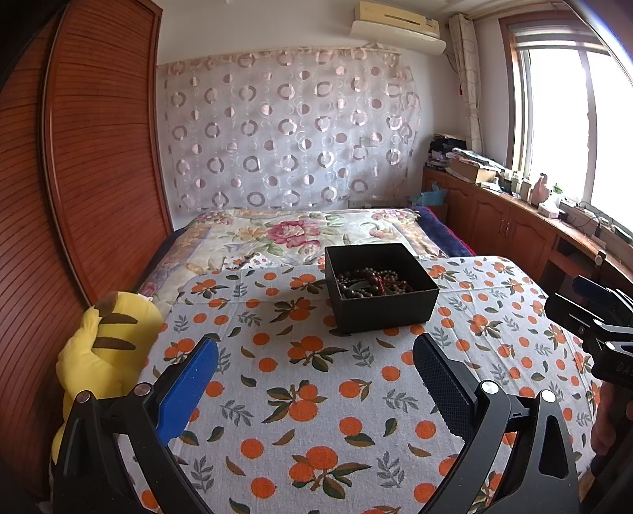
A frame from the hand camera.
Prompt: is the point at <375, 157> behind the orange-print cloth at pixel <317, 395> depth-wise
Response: Yep.

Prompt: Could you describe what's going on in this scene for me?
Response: This is a bright bedroom where a patterned cloth is spread in front of a bed, with an open black box holding beaded items on top of it. Black gripper jaws reach in from the bottom edge, and a similar black device with a hand on it is at the right. A yellow plush toy sits on the left beside reddish-brown wooden panels, and cabinets run below the window on the right.

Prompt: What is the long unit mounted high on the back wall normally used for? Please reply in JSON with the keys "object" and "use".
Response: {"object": "wall-mounted air conditioner", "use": "cooling or heating the air in a room"}

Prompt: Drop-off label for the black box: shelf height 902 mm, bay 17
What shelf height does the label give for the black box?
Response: 902 mm

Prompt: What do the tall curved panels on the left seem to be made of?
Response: Reddish-brown wood, by the look of it

